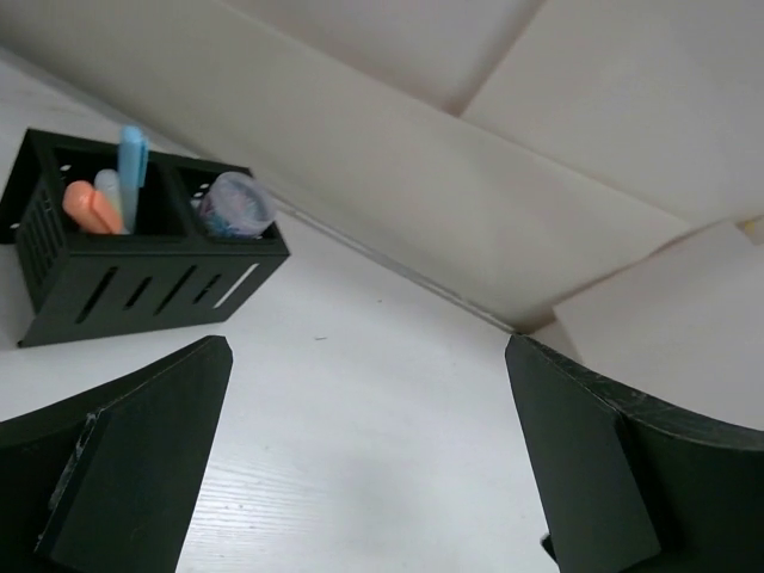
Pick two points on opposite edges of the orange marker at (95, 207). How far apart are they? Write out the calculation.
Actual size ≈ 2.3 cm
Edge pixels: (79, 223), (106, 197)
Size in pixels = √((106 − 79)² + (223 − 197)²) = 37 px
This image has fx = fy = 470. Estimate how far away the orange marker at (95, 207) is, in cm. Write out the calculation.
Distance from the camera = focal length × actual size ÷ size in pixels = 470 × 2.3 ÷ 37 = 29.2 cm
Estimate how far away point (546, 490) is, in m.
0.116
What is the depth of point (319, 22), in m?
0.537
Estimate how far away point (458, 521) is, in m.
0.587
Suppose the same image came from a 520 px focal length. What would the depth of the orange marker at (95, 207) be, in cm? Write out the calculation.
Distance from the camera = focal length × actual size ÷ size in pixels = 520 × 2.3 ÷ 37 = 32.3 cm
